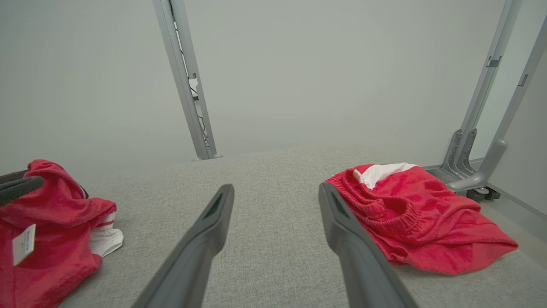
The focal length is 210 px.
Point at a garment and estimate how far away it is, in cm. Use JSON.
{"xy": [430, 230], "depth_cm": 19.2}
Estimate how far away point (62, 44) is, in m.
0.511
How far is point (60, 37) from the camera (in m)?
0.503
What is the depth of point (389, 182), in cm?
27.4
